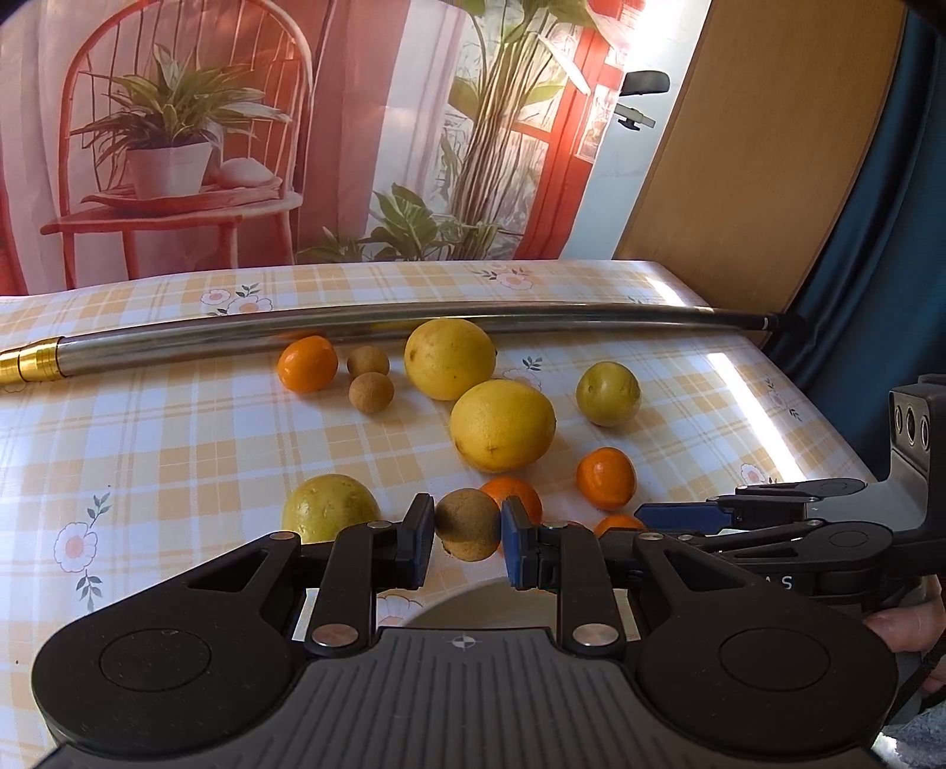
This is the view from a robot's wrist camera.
If a sorter got both items wrong, which would it have put in the 'large' bin: the small brown fruit at 372,391 or the round yellow-green fruit at 501,423?
The small brown fruit
If a lid made to fit the round yellow-green fruit at 501,423 were put over the small brown fruit at 372,391, would it be too small?
No
